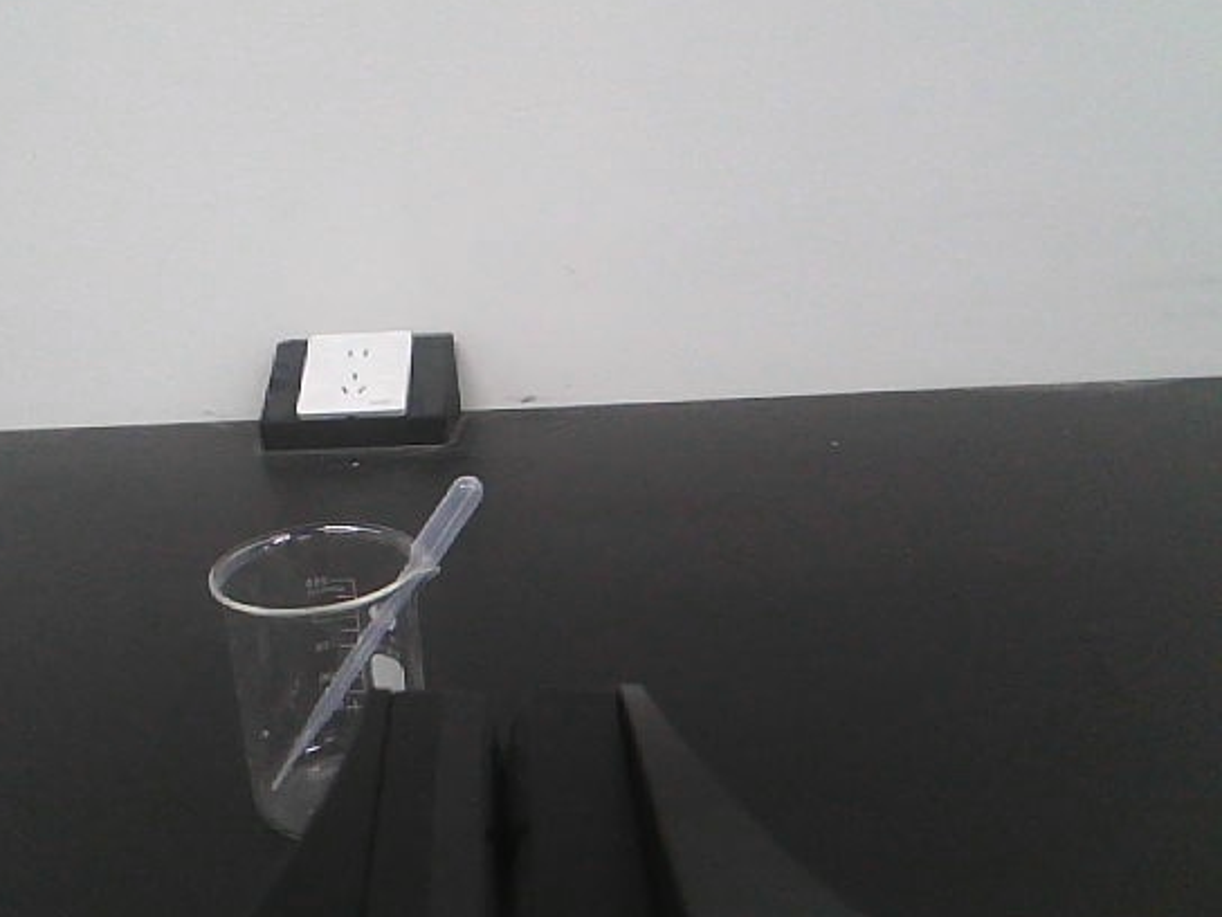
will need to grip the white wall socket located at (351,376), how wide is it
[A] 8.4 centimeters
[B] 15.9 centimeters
A
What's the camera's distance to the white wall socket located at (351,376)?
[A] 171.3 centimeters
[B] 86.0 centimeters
B
